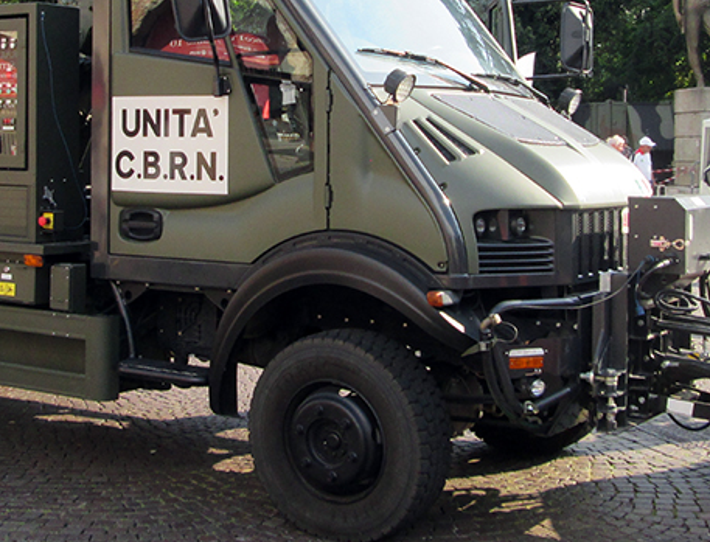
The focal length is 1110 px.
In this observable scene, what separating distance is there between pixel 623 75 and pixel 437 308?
34002 millimetres

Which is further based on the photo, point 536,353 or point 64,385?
point 64,385

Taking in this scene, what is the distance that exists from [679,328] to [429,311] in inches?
47.3

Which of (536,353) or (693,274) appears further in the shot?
(693,274)

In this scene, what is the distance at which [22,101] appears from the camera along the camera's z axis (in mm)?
5675

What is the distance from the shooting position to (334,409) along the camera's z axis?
15.8 ft

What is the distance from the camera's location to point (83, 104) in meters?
5.83

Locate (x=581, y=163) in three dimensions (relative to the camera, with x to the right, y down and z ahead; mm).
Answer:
(1014, -486, 5048)

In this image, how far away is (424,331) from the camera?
465 cm

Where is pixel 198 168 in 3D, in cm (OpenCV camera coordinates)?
(-74, -48, 518)

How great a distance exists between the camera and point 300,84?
4.93m

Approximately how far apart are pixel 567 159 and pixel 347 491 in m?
1.74

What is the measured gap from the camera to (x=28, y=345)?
5.84 m

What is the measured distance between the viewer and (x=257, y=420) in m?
5.05

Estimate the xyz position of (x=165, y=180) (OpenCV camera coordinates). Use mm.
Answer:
(-908, -431, 5279)

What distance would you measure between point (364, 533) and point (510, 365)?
98 centimetres

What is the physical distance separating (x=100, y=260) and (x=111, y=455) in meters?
1.32

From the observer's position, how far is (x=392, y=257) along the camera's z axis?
4.66 meters

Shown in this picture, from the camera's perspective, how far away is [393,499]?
476cm

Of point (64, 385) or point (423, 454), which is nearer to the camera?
point (423, 454)

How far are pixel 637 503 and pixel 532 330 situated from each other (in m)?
1.39
